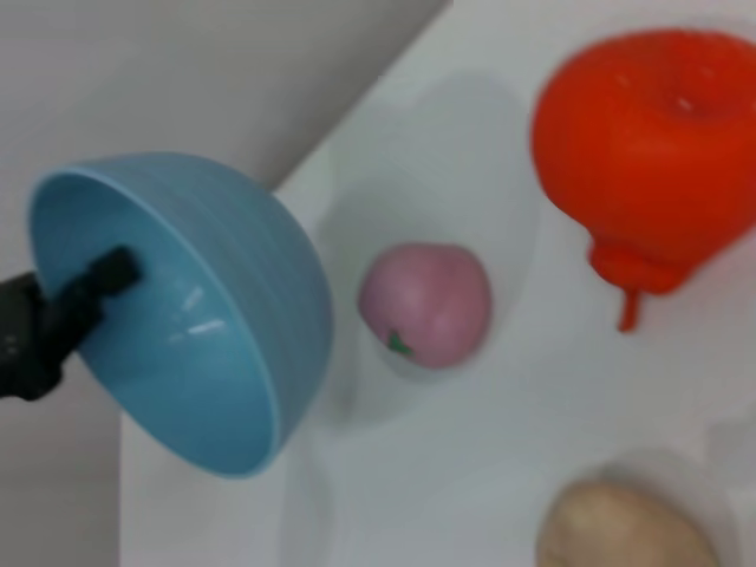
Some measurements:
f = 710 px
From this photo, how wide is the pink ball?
62 millimetres.

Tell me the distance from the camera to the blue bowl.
407 millimetres.

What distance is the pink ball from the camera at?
314 millimetres.

